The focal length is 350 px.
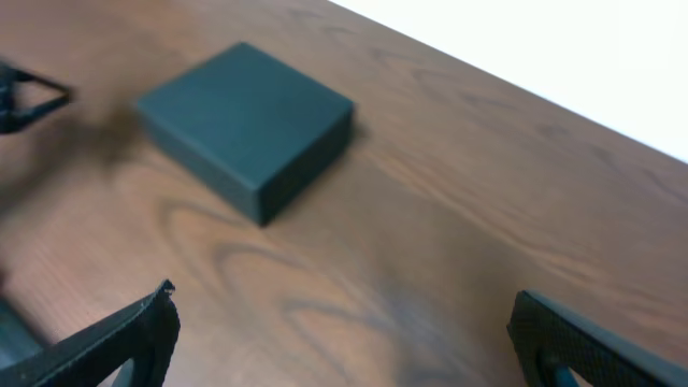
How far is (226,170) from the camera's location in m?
0.364

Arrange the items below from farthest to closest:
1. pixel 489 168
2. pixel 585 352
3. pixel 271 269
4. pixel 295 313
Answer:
pixel 489 168, pixel 271 269, pixel 295 313, pixel 585 352

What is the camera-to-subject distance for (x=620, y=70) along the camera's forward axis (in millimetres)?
556

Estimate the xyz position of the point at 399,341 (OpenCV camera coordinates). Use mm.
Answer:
(61, 155, 360)

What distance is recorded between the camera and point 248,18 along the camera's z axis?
0.684 m

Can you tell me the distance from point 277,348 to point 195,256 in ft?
0.455

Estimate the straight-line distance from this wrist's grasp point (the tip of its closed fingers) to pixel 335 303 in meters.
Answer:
0.294

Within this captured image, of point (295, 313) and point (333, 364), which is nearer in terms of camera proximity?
point (333, 364)

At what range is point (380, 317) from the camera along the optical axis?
0.373 metres

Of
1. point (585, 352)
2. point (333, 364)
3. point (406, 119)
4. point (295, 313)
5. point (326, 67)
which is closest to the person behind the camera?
point (585, 352)

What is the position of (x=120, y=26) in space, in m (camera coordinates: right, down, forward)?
(-0.396, -0.299, 0.623)

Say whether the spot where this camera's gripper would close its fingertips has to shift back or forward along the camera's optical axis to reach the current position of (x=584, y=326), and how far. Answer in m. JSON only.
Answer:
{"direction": "back", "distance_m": 0.023}

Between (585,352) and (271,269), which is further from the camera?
(271,269)

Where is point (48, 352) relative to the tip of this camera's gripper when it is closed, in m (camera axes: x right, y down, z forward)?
(-0.052, -0.006, -0.032)

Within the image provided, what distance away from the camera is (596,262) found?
44.0cm

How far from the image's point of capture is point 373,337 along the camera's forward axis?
1.181ft

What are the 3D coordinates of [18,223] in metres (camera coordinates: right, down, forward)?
(-0.363, 0.035, 0.390)

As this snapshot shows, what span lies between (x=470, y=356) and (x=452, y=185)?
224mm

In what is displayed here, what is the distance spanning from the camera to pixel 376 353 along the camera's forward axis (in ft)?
1.153

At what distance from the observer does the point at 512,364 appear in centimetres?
35.8

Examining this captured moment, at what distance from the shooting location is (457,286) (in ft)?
1.321

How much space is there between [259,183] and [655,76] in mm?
623

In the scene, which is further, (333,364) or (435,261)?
(435,261)

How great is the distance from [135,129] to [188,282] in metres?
0.252

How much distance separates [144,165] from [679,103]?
0.796m

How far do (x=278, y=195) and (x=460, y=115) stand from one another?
0.351 meters

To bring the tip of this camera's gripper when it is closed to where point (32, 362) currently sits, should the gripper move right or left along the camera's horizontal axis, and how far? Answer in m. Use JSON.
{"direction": "left", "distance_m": 0.053}
